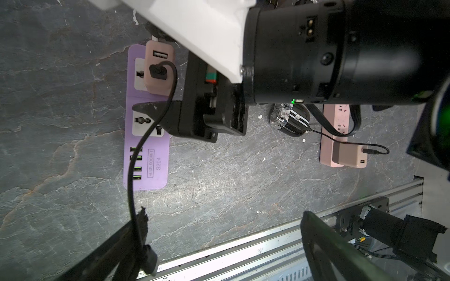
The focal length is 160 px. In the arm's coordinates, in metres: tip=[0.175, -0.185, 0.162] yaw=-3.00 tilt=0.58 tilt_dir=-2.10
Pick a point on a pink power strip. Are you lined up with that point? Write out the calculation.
Pink power strip: pixel (336, 112)
Going straight down, the gripper lands at: (186, 167)
Offset right in the image ≈ 0.286 m
Offset up in the image ≈ 0.083 m
Image right, in the arm's axes = (cos(yaw), sin(yaw)) = (cos(-3.00), sin(-3.00)) = (-0.990, -0.141)
Image up, in the arm's axes = (-sin(yaw), cos(yaw)) = (0.141, -0.990)
Move = offset right × image right + offset up × image up = 0.286 × (-0.990, -0.141) + 0.083 × (0.141, -0.990) = (-0.271, -0.122) m
New position = tip + move = (0.175, -0.185) + (-0.271, -0.122) = (-0.096, -0.307) m
Distance to move = √((-0.271)² + (-0.122)²) = 0.297 m
Lined up (within 0.02 m)? 0.297 ≥ 0.02, so no
